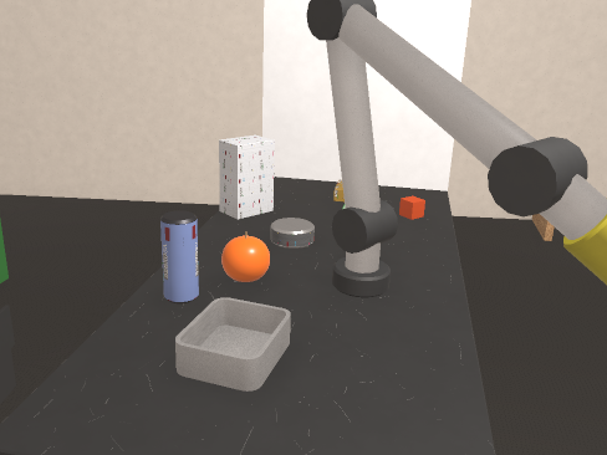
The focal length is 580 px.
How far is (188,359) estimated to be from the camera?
69.9 centimetres

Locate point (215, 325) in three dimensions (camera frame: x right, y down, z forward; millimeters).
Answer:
(-122, 135, 811)

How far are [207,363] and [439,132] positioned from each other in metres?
1.103

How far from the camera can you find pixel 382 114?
5.254ft

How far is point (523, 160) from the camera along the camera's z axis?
579 mm

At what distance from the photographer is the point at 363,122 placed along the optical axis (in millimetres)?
877

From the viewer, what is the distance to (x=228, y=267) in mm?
933

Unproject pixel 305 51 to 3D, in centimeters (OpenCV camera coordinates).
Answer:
(0.4, -47.9, 158.1)

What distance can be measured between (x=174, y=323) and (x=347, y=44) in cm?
46.9

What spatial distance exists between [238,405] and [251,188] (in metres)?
0.655

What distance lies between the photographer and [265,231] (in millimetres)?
1186

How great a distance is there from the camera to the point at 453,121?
667mm

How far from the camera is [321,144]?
5.445ft

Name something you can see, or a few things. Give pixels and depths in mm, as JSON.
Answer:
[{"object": "box", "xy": [246, 175], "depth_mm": 1231}, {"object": "can", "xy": [292, 233], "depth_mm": 1093}, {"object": "cube", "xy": [412, 208], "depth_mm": 1282}]

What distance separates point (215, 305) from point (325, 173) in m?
0.942
